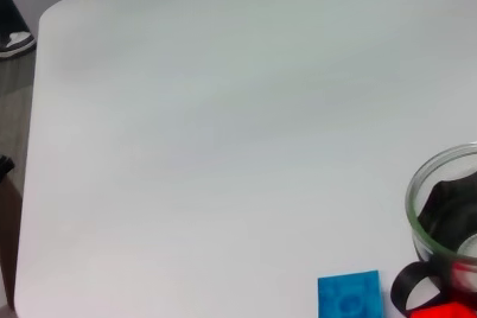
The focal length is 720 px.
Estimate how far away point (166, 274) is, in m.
0.42
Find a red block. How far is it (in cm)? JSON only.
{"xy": [446, 317], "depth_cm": 33.4}
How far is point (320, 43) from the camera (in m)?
0.55
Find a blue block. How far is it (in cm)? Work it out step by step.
Location: (349, 298)
Edge pixels: (318, 303), (381, 303)
Apparent size = 381 - 318 = 63 px
Actual size: about 3.1 cm
Distance from the camera = focal length * actual size / apparent size = 720 * 3.1 / 63 = 35.4 cm
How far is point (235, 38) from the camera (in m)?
0.59
